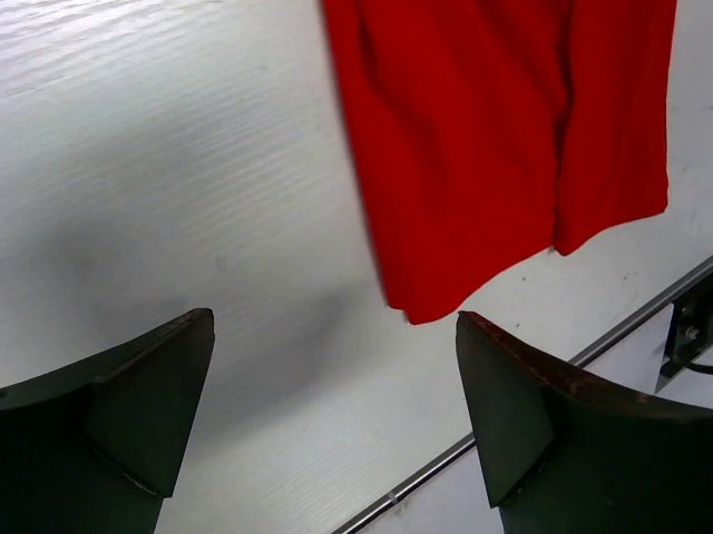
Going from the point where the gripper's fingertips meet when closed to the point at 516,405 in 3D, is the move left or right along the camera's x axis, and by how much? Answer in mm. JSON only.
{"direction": "right", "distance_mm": 42}

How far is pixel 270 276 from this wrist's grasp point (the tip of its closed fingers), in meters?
0.054

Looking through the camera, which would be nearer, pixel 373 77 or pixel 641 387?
pixel 373 77

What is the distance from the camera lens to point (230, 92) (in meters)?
0.158

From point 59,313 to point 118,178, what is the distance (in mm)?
55

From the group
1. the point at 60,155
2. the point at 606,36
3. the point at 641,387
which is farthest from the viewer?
the point at 641,387

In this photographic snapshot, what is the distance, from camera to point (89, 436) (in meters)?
0.081

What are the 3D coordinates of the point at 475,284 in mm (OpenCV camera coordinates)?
(72, 7, 248)

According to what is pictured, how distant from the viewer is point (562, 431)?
7.5cm

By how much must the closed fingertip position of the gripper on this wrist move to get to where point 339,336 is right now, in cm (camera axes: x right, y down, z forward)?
(0.1, 1.7, 7.4)

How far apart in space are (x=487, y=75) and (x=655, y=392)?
0.397 metres

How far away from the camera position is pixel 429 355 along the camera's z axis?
0.851ft

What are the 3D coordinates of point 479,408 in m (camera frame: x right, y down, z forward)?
(0.037, 0.039, 0.122)

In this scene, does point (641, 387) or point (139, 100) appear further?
point (641, 387)

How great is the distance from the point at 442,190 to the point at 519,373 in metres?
0.135

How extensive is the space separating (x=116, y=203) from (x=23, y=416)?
106 millimetres

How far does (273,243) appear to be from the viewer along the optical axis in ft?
0.616

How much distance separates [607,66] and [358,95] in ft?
0.496

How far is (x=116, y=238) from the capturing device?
159 millimetres

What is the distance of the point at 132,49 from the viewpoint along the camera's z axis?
0.459 ft

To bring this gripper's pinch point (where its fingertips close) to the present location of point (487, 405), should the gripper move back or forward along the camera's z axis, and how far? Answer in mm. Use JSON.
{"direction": "back", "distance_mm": 34}

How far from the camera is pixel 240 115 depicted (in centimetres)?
16.2

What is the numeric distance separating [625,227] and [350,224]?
21.9cm

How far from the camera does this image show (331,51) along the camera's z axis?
168mm

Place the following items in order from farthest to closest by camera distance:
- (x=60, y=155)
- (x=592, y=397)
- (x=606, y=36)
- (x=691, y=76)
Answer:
(x=691, y=76)
(x=606, y=36)
(x=60, y=155)
(x=592, y=397)

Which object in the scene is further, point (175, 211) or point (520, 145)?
point (520, 145)

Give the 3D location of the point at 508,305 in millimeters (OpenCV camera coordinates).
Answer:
(102, 22, 276)
